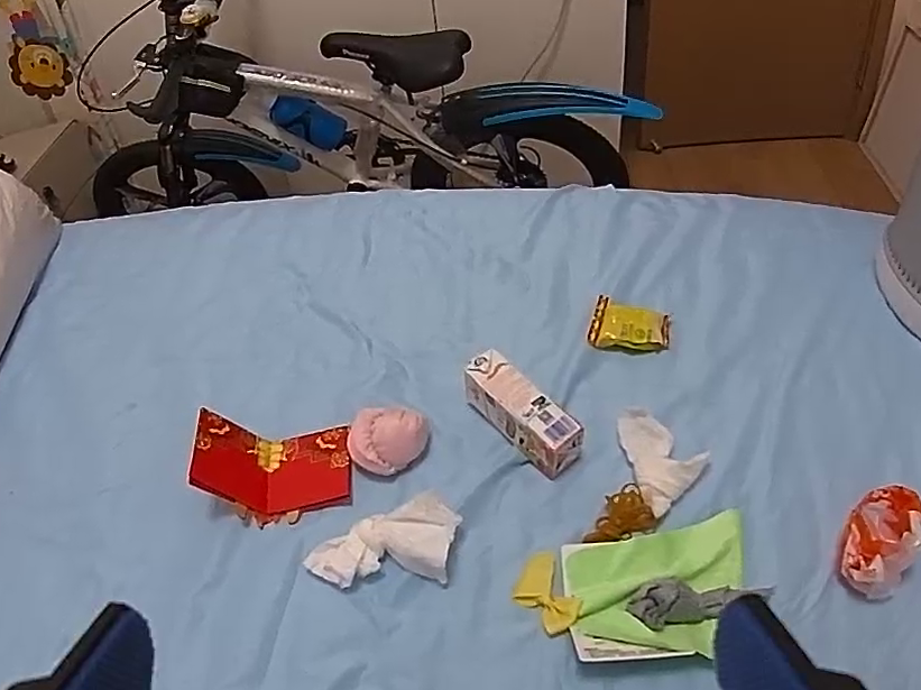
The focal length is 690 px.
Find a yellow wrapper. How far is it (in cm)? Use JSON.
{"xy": [619, 327], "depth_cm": 68.8}
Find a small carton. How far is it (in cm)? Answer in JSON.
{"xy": [500, 392], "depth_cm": 61.4}
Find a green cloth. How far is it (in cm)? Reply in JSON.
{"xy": [600, 575], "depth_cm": 54.0}
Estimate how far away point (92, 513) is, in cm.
63.7
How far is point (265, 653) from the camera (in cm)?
53.3
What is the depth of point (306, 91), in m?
1.130
